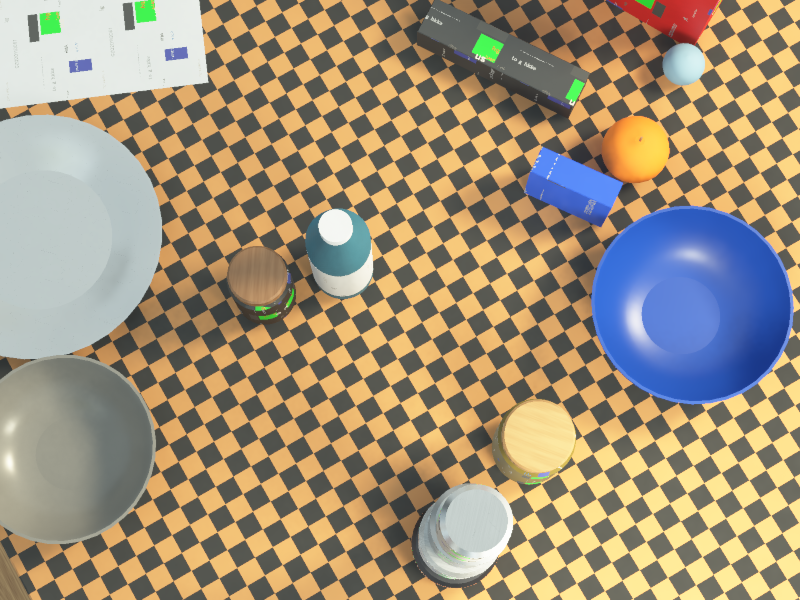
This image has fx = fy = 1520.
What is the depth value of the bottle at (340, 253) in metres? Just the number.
1.38
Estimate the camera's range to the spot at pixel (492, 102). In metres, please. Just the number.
1.57
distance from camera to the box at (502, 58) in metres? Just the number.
1.54
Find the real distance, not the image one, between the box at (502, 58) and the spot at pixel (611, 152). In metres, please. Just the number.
0.15
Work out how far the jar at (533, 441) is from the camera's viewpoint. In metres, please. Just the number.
1.39
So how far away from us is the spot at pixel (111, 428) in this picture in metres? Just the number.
1.50
